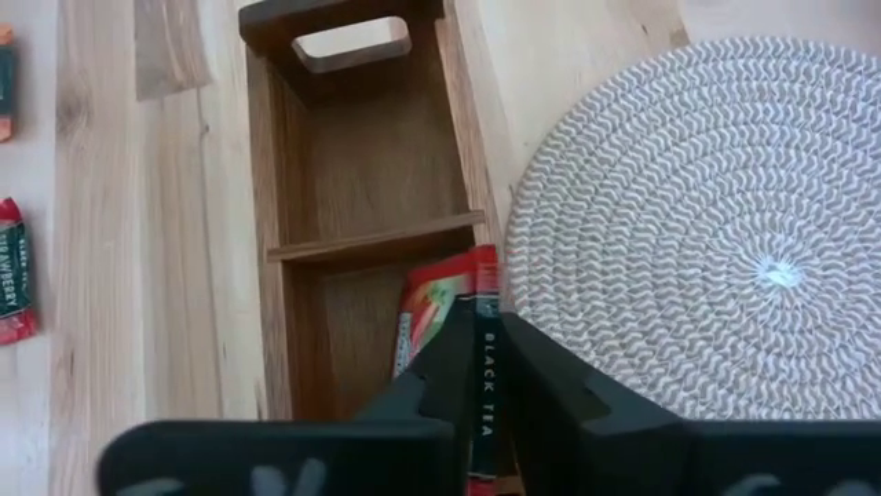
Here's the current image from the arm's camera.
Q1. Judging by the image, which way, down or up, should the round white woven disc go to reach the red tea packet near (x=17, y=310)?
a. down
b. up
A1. a

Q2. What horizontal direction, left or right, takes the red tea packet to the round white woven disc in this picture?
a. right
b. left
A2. a

